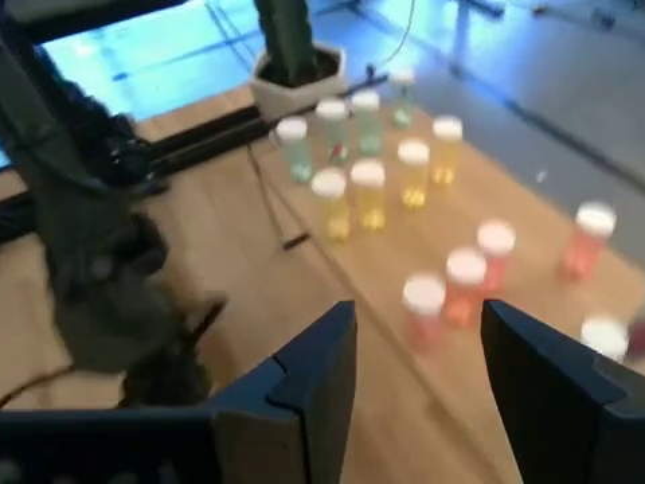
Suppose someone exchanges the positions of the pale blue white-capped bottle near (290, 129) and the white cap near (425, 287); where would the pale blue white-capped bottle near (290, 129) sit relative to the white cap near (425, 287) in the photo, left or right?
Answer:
right
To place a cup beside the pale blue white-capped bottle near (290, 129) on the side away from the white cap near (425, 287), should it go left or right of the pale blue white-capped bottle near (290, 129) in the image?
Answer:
left
